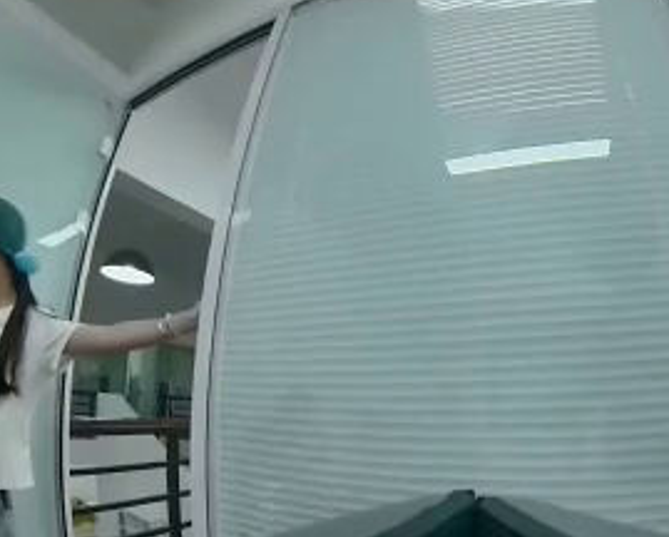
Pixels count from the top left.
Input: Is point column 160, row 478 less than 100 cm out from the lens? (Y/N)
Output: N
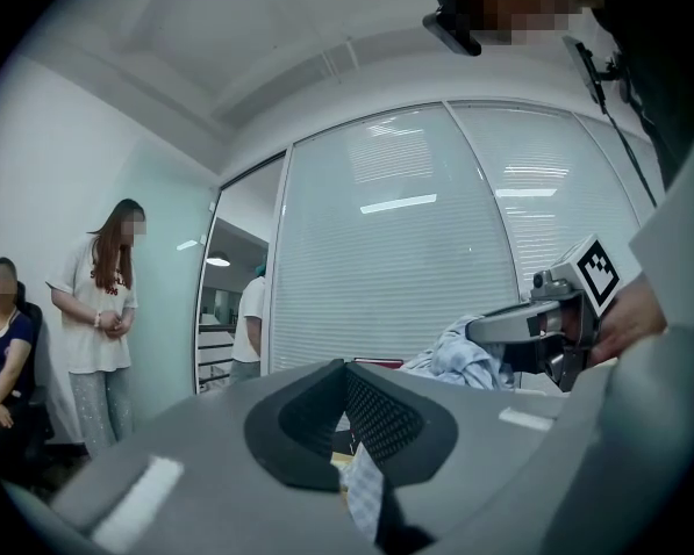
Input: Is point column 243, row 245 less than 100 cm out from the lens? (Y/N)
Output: N
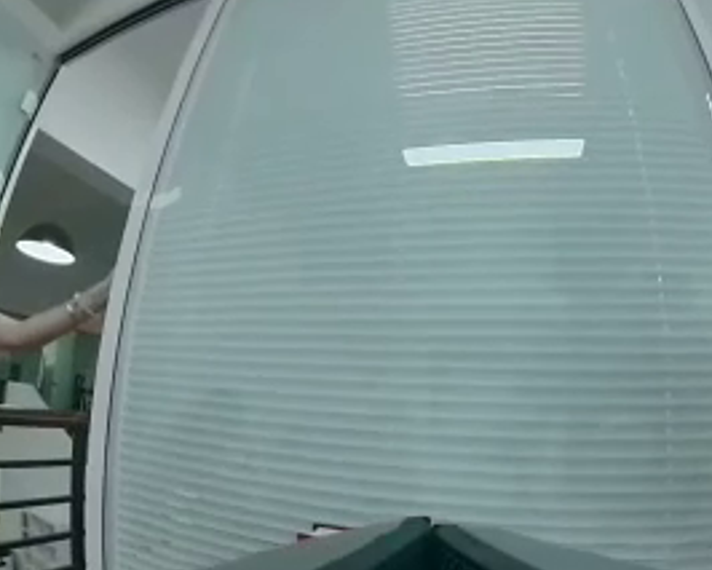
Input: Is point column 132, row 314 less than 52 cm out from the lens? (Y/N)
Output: N
